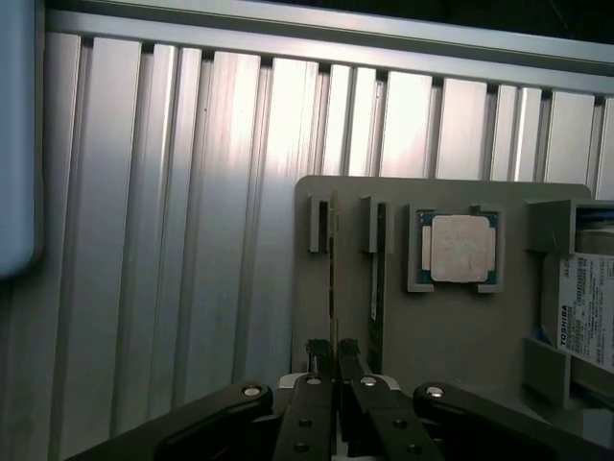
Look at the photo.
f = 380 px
[request] Give me the depth of the gray holder tray at [451, 336]. (in inches)
[reply] Roughly 10.0 inches
[request] Depth to the square chip at [460, 248], please. (in inches)
[reply] Roughly 9.4 inches
[request] Which is more close to camera, the hard drive at [587, 308] or pixel [115, 36]?
[reply] The hard drive at [587, 308]
[request] What's the distance from my viewpoint to pixel [374, 147] (inches)?
[reply] Roughly 10.2 inches
[request] 21 inches — is pixel [147, 407] closer than that to the camera? (yes/no)
[reply] Yes
[request] Let me know the depth of pixel [133, 325]. (in inches)
[reply] Roughly 10.0 inches
[request] I need the actual distance from the gray holder tray at [451, 336] to the hard drive at [587, 308], not the on-screen one. (in inches)
[reply] Roughly 3.1 inches
